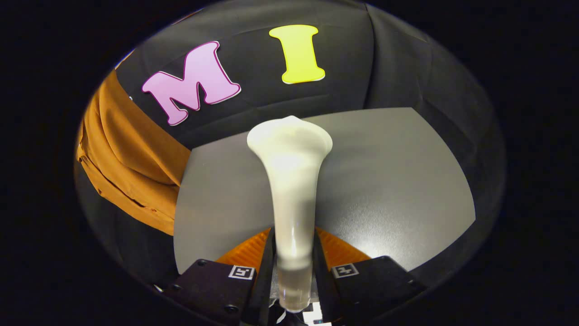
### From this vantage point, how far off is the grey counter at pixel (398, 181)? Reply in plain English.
Measured from the camera, the grey counter at pixel (398, 181) is 6.3 in away.

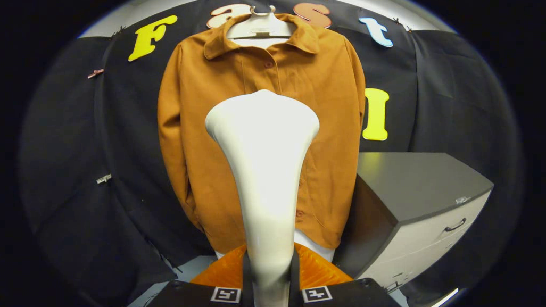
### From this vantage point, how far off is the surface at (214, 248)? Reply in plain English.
Measured from the camera, the surface at (214, 248) is 14.5 in away.

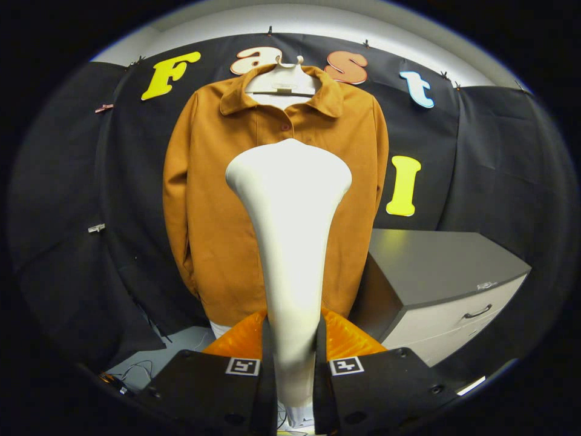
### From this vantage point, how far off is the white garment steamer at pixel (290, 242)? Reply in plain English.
Measured from the camera, the white garment steamer at pixel (290, 242) is 4.3 in away.

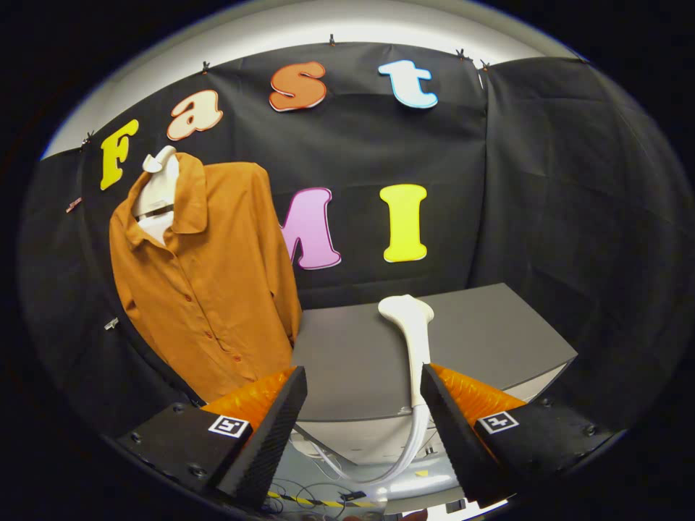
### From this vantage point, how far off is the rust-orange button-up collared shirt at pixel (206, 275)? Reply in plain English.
Measured from the camera, the rust-orange button-up collared shirt at pixel (206, 275) is 14.0 in away.

